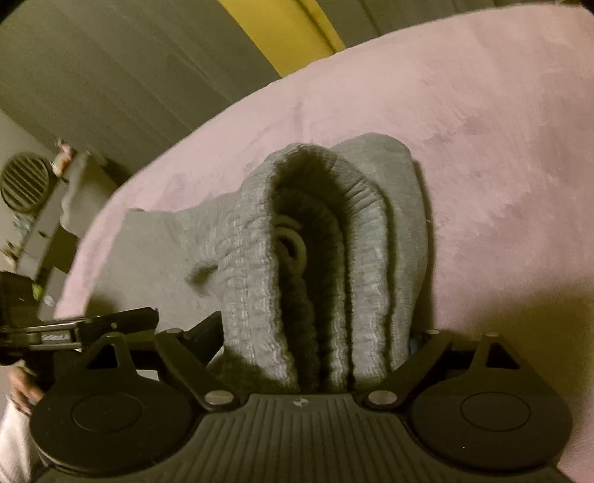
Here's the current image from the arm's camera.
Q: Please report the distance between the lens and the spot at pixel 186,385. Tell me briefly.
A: 61 millimeters, roughly.
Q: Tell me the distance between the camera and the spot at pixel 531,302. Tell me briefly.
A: Roughly 103 millimeters from the viewpoint.
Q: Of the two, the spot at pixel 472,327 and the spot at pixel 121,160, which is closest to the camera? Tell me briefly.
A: The spot at pixel 472,327 is nearer.
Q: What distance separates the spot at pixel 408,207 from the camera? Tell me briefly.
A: It's 138 millimeters away.
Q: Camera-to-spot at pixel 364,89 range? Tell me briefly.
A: Around 264 millimeters.
